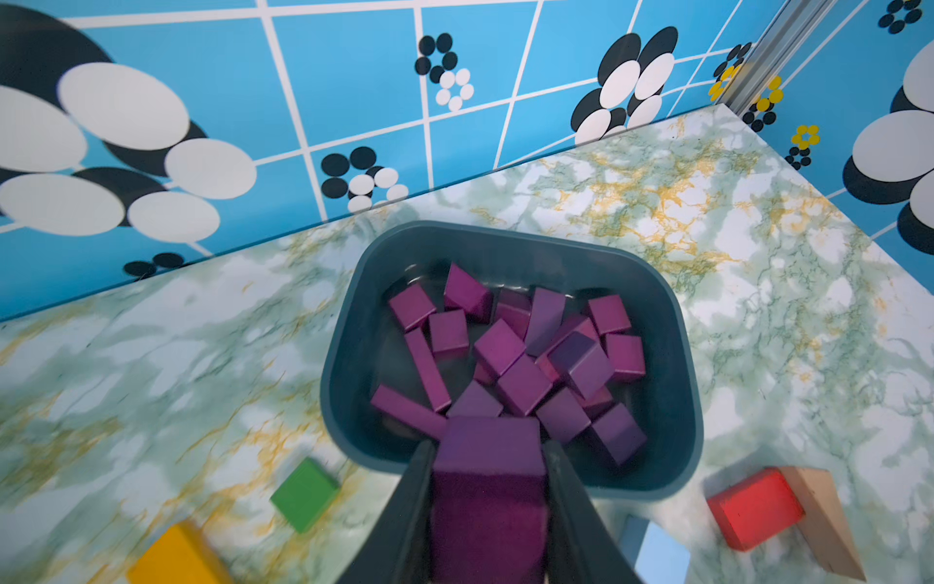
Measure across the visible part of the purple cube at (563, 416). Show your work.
True size ≈ 3.0 cm
Opposite edges: (546, 430), (579, 404)
Apparent size = √((579 - 546)² + (430 - 404)²) = 42 px
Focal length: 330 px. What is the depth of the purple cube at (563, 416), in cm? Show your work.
Distance from the camera = focal length · true size / apparent size = 330 · 3.0 / 42 = 23.6 cm
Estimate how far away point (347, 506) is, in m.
0.225
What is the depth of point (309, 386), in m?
0.256
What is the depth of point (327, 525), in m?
0.219
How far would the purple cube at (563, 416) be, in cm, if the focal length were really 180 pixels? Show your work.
Distance from the camera = focal length · true size / apparent size = 180 · 3.0 / 42 = 12.9 cm
